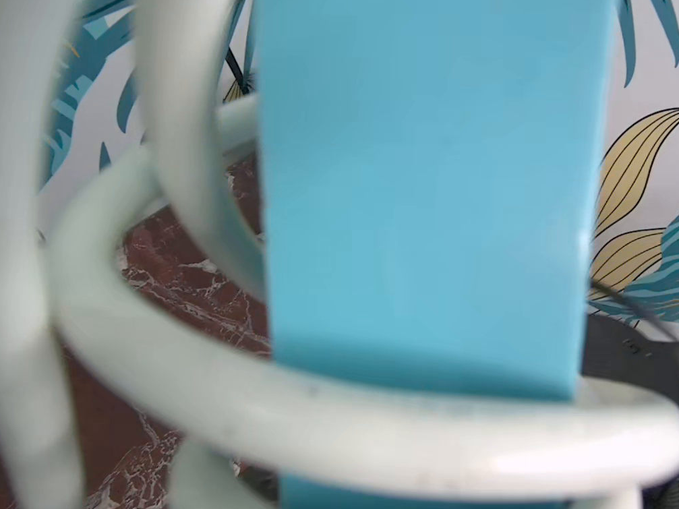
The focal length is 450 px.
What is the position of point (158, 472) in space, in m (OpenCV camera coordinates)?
(-0.163, 0.191, 0.464)

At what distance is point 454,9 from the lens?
4.4 centimetres

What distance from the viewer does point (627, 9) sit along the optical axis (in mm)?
455

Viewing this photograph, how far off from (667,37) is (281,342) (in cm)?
58.5

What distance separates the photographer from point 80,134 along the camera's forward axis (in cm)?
52.2

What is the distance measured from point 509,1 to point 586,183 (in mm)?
19

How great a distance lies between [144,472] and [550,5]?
1.670 ft

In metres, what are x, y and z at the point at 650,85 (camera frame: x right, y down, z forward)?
(0.368, -0.187, 0.478)

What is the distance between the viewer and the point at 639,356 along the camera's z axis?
178mm

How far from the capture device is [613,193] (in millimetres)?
571

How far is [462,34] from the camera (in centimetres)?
4.4

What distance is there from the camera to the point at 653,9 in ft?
1.437

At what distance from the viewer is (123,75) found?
20.48 inches

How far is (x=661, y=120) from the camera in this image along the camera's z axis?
1.601 feet

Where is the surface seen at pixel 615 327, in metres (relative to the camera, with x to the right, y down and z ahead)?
(0.125, 0.031, 0.188)
